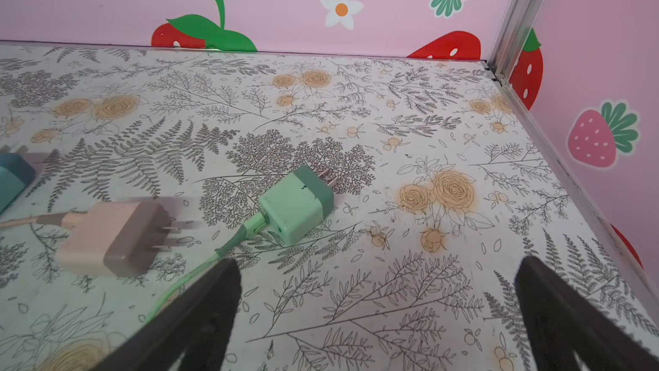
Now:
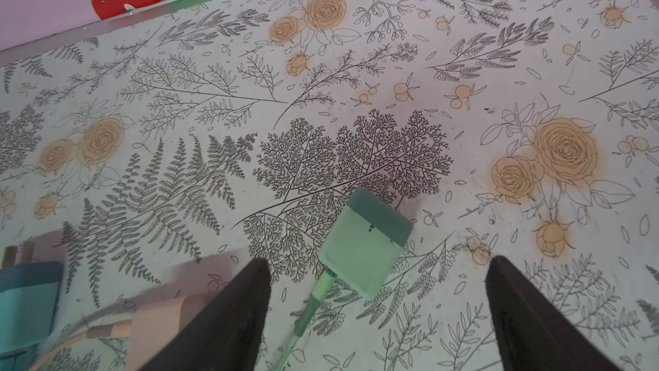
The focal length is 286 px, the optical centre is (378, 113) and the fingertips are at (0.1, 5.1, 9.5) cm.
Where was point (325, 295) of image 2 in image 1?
[252, 233]
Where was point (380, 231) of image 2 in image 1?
[311, 192]
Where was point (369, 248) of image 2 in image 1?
[298, 198]
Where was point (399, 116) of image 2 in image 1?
[346, 145]
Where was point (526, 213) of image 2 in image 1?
[418, 220]
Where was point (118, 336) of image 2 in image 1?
[64, 225]
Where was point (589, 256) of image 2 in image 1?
[456, 256]
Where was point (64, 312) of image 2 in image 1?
[15, 209]
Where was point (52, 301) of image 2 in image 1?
[11, 198]
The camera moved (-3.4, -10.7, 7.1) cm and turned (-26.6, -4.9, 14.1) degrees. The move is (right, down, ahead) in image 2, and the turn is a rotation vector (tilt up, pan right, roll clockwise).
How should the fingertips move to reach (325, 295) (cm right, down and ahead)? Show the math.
In image 1: (252, 233)
Lens distortion: small
Corrected for the turn = (252, 233) rotated by (26.6, 4.9, -14.1) degrees = (304, 114)
Shift in y = 114 - 295 = -181 px
Pixels from centre = 114 - 113 = 1 px
Depth = (focal length · move down - pixels from centre · move ahead) / shift = (286 · (-10.7) - 1 · 7.1) / (-181) = (-3060.2 - 7.1) / (-181) = -3067.3 / (-181) = 16.9 cm
Right of the camera ≈ -3.2 cm
Down from the camera ≈ 10.0 cm
Offset = (right, down, depth) - fingertips = (-3.2, 10.0, 16.9) - (0.1, 5.1, 9.5) = (-3.3, 4.9, 7.4) cm
If I closed now, would that point be between the fingertips? no
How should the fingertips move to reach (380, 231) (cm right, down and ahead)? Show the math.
In image 1: (311, 192)
Lens distortion: small
Corrected for the turn = (311, 192) rotated by (26.6, 4.9, -14.1) degrees = (342, 68)
Shift in y = 68 - 231 = -163 px
Pixels from centre = 68 - 113 = -45 px
Depth = (focal length · move down - pixels from centre · move ahead) / shift = (286 · (-10.7) - (-45) · 7.1) / (-163) = (-3060.2 - (-319.5)) / (-163) = -2740.7 / (-163) = 16.8 cm
Right of the camera ≈ 0.1 cm
Down from the camera ≈ 6.5 cm
Offset = (right, down, depth) - fingertips = (0.1, 6.5, 16.8) - (0.1, 5.1, 9.5) = (0.0, 1.4, 7.3) cm
If I closed now, would that point be between the fingertips? no
